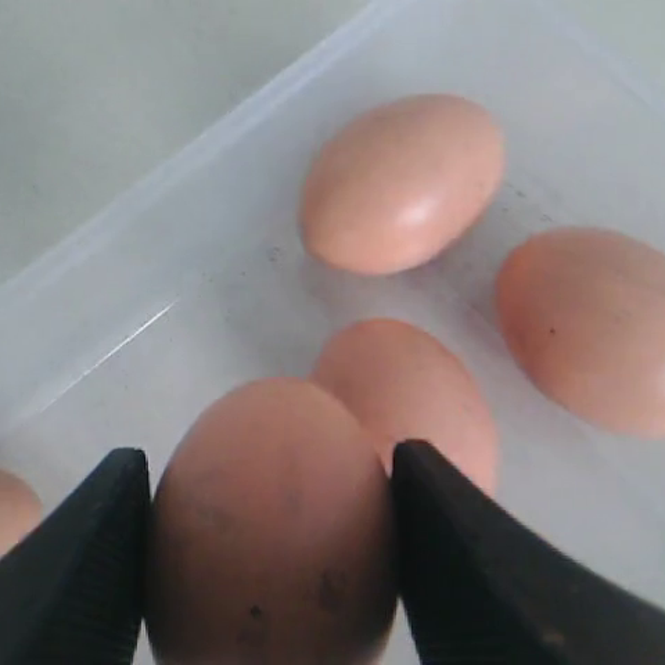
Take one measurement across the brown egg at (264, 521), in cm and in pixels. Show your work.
Physical size ≈ 3.8 cm
Edge pixels: (153, 521), (391, 521)
Size in the image = 391 - 153 = 238 px
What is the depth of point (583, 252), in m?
0.16
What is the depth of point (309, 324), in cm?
20.4
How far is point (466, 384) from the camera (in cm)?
15.8
